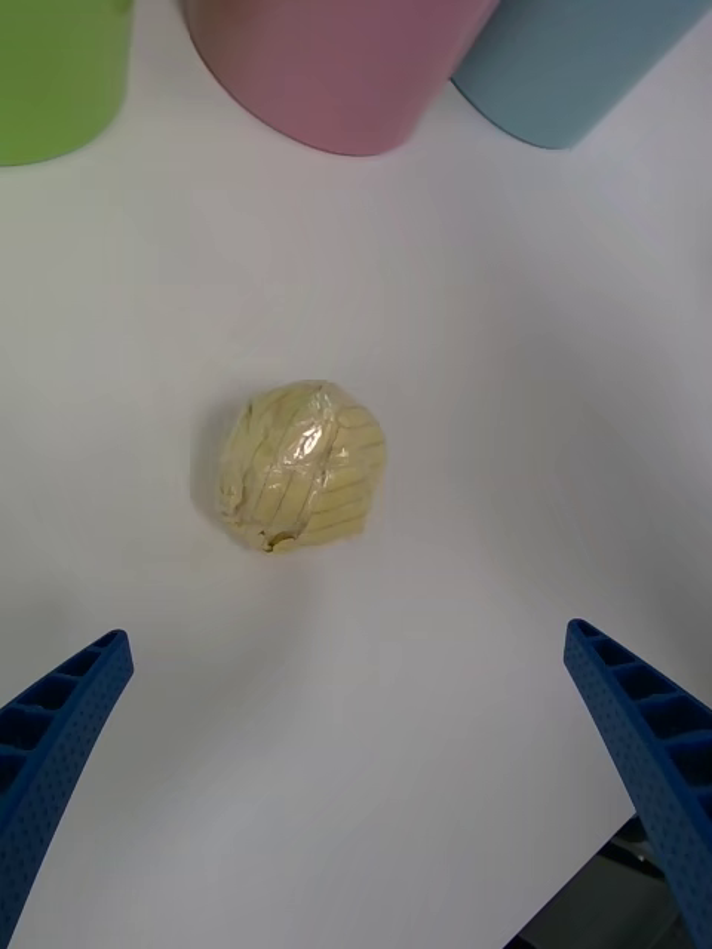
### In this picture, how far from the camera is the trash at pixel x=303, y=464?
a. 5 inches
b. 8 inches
b

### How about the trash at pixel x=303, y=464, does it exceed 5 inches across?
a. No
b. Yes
a

